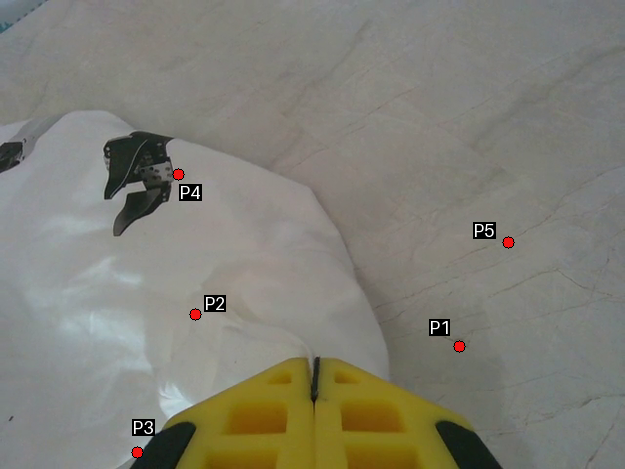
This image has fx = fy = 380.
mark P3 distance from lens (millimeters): 267
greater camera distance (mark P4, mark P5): mark P4
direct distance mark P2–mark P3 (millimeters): 115
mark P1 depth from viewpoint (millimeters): 216
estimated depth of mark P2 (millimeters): 244
